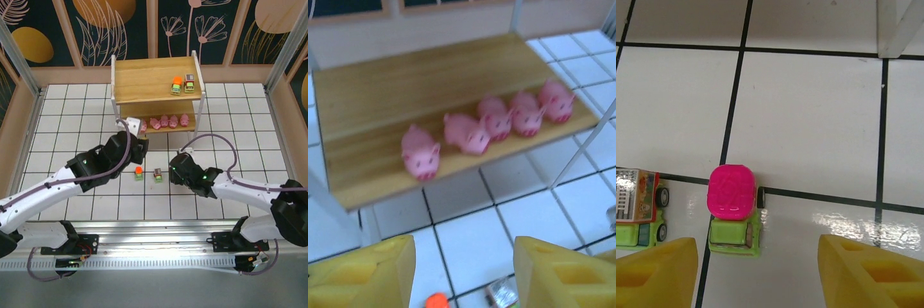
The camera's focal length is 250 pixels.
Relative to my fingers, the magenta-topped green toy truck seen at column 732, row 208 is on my left.
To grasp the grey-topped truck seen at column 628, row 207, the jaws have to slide left.
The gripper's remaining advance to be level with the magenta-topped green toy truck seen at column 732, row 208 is 3.6 cm.
